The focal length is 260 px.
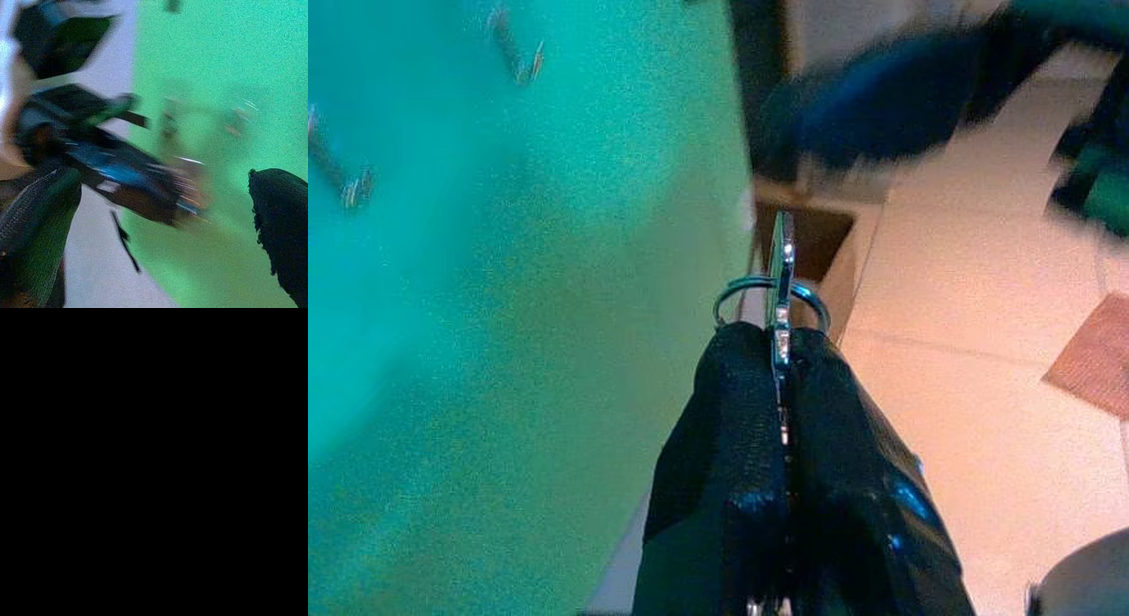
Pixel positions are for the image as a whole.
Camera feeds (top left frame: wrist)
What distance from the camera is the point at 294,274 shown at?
76 mm

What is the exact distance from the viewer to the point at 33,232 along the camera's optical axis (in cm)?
6.2

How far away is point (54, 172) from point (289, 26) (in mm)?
224

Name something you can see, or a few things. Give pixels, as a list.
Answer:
- key [188,186]

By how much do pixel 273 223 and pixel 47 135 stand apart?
11.5 centimetres

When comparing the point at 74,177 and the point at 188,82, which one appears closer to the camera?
the point at 74,177

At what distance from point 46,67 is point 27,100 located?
25 mm

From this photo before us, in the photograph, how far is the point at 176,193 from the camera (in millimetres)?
125

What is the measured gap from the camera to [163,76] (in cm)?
33.5

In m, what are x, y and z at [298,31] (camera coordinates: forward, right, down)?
(0.212, 0.117, -0.100)

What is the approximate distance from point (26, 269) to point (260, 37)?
0.254 m

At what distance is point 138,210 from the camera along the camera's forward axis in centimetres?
13.3

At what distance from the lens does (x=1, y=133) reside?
0.461 feet

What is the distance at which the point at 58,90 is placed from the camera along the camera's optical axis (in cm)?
15.1

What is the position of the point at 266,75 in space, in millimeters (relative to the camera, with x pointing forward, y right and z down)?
(236, 102, -71)

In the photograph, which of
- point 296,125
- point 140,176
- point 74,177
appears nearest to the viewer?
point 74,177

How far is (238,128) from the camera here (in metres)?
0.264

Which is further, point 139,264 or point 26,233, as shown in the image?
point 139,264
